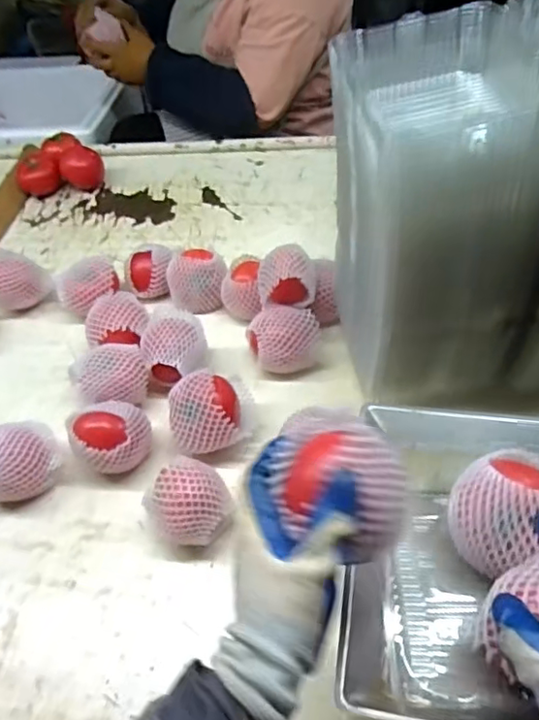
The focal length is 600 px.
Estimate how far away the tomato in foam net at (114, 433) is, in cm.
67.8
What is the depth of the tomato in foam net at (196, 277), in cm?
84.3
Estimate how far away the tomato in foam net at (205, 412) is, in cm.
67.6
